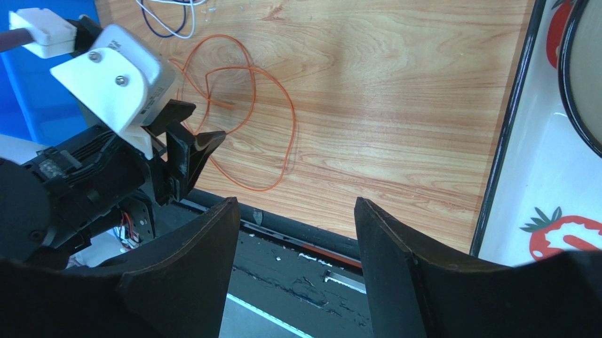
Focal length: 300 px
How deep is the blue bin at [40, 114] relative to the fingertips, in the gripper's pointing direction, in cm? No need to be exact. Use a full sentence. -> Along the gripper's pointing direction, the blue bin at [40, 114] lies ahead of the fingertips by 19 centimetres.
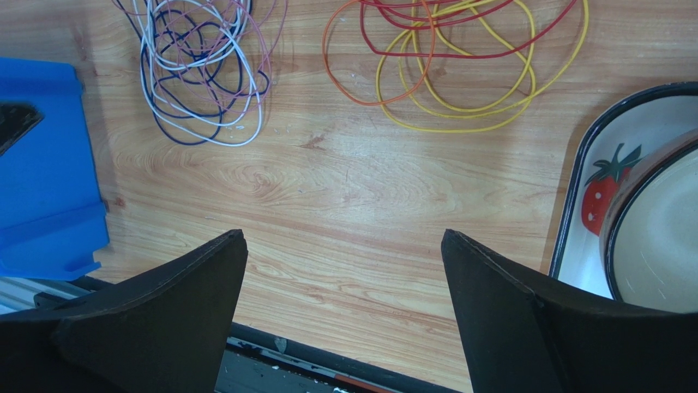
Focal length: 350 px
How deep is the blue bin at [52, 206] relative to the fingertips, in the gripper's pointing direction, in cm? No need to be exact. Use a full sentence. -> Along the gripper's pointing direction, the blue bin at [52, 206] lies ahead of the fingertips by 14 centimetres.
